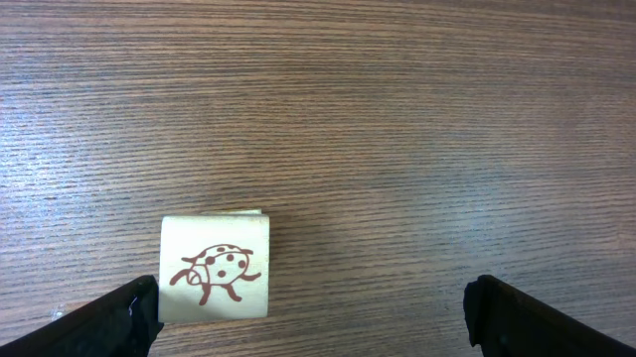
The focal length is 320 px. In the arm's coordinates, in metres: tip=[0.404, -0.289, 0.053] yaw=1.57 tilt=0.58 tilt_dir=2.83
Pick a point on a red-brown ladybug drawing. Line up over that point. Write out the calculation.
Red-brown ladybug drawing: at (215, 281)
Spot straight below the gripper: (291, 260)
Error right in the image ≈ -0.029 m
Error up in the image ≈ 0.004 m
Image right, in the arm's axes = (cos(yaw), sin(yaw)) = (cos(1.57), sin(1.57)) = (0.001, 1.000)
Image up, in the arm's axes = (-sin(yaw), cos(yaw)) = (-1.000, 0.001)
Move = error right * image right + error up * image up = -0.029 * (0.001, 1.000) + 0.004 * (-1.000, 0.001) = (-0.004, -0.029) m
Target = tip + move = (0.404, -0.289) + (-0.004, -0.029) = (0.400, -0.318) m
Length of the move = sqrt((-0.004)^2 + (-0.029)^2) = 0.029 m
Lined up already (within 0.02 m)? 0.029 >= 0.02, so no
